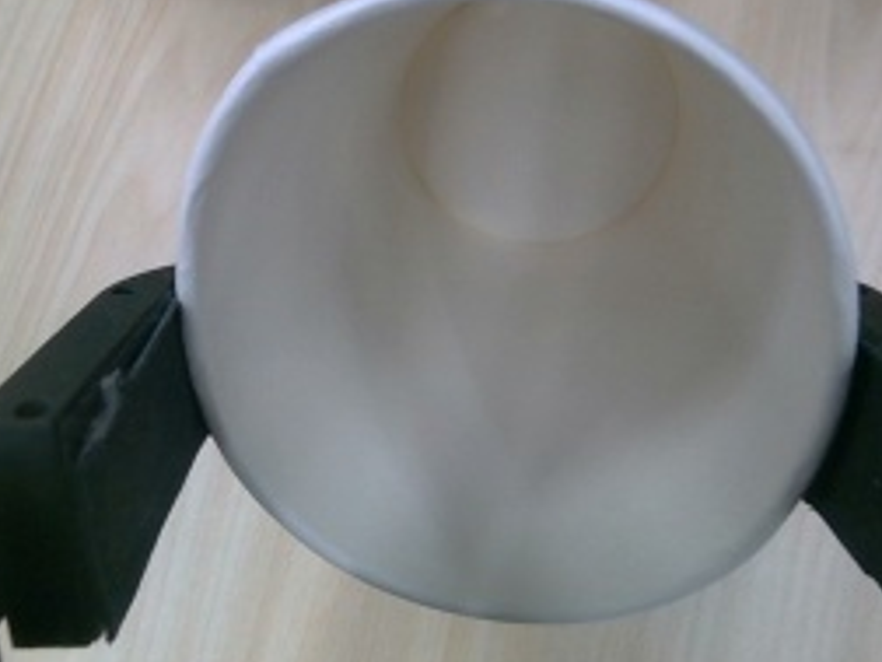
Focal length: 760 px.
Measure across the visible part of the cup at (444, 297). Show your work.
Real span: about 7.1 cm
Opposite edges: (180, 297), (855, 297)
Apparent span = 855 - 180 = 675 px
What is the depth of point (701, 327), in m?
0.103
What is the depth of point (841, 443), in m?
0.082
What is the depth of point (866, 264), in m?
0.209
